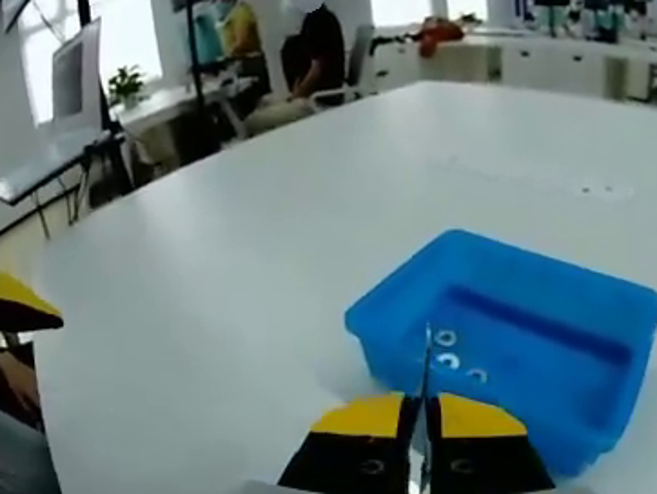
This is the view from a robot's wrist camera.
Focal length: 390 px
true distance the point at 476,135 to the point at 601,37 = 516 cm.
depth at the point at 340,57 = 197 cm.
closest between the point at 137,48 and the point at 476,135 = The point at 476,135.
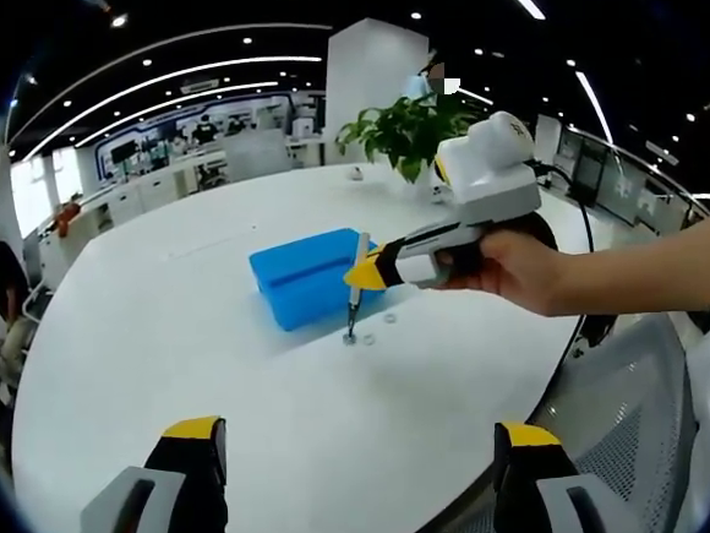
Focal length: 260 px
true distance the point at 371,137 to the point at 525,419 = 72 cm.
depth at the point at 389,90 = 235 cm.
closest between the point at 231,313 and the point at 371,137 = The point at 231,313.
